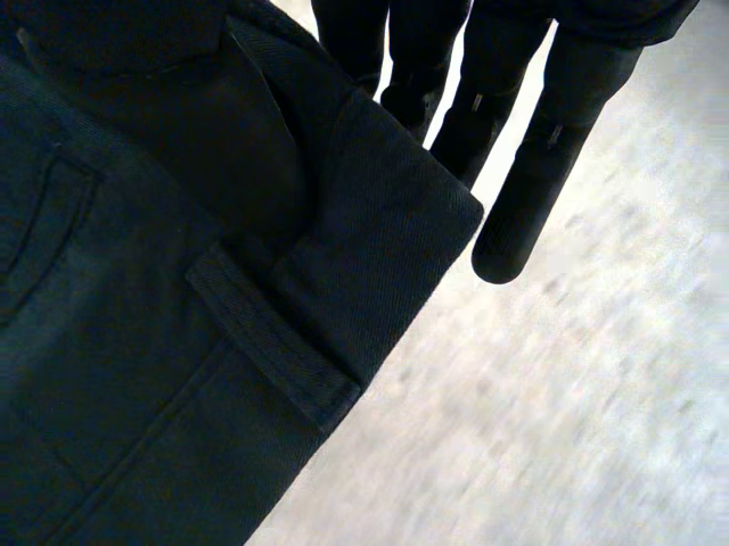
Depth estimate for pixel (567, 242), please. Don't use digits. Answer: sixty-nine centimetres
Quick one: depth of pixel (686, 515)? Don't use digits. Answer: fifty-seven centimetres
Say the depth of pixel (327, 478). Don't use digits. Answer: fifty-two centimetres
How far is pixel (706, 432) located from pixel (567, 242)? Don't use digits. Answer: thirty-two centimetres
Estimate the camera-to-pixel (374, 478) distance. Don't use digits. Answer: fifty-three centimetres
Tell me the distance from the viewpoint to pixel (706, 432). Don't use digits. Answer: sixty-one centimetres
